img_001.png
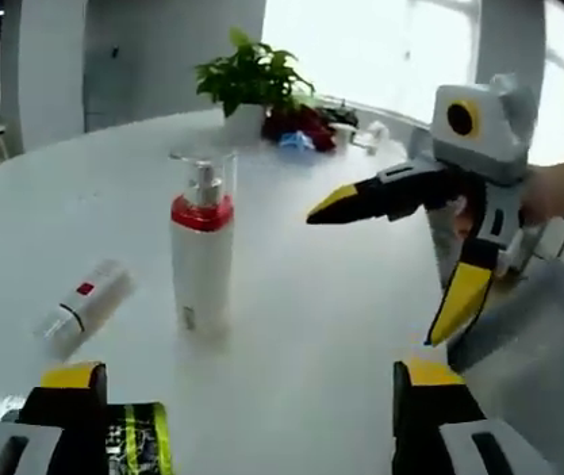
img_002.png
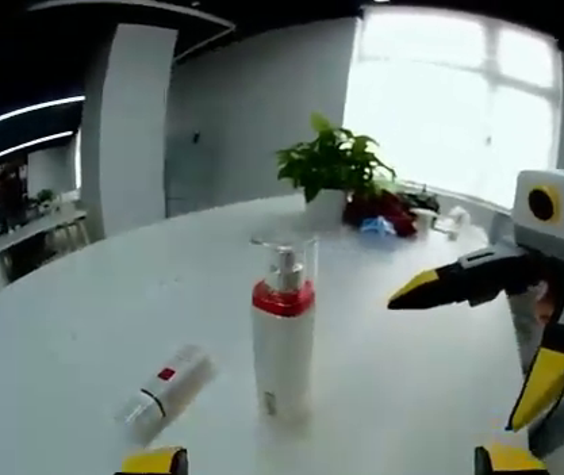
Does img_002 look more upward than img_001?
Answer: yes
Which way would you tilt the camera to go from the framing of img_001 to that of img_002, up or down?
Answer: up
